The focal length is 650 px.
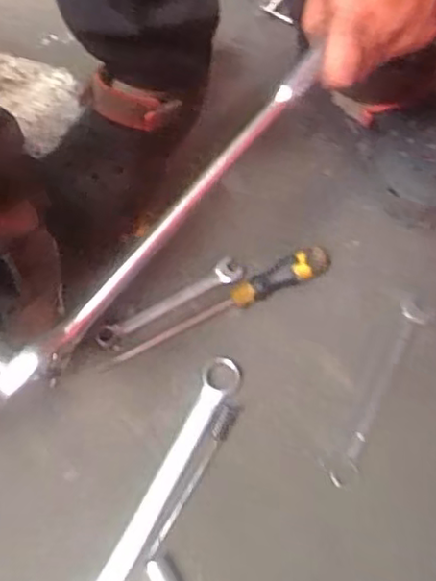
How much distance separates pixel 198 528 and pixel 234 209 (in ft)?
1.061

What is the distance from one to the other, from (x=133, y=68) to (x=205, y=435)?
372 mm

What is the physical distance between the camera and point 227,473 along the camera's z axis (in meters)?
0.609

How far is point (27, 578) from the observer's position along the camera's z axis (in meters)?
0.582

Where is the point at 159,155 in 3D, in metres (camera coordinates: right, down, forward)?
(-0.063, -0.147, 0.700)

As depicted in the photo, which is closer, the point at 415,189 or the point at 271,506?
the point at 271,506

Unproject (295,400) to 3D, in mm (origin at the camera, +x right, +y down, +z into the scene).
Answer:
(73, 104, 633)

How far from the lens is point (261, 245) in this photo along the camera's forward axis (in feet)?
2.233

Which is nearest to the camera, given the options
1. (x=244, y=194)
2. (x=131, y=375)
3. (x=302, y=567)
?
(x=302, y=567)

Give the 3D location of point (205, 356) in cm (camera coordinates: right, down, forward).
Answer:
(-1.2, 6.4, 64.3)

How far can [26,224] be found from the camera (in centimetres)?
49.6

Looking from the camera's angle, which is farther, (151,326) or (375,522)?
(151,326)

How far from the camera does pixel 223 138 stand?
0.741m

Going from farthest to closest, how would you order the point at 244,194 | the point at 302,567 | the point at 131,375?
the point at 244,194
the point at 131,375
the point at 302,567

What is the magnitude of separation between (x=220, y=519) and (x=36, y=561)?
0.546 ft

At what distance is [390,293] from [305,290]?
0.086 metres

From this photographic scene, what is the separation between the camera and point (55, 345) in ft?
1.408

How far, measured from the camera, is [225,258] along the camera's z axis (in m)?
0.684

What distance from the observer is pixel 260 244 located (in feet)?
2.234

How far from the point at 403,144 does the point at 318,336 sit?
229mm

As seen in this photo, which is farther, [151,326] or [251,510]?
[151,326]

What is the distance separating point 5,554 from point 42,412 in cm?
12.6

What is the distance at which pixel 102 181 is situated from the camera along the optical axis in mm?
676
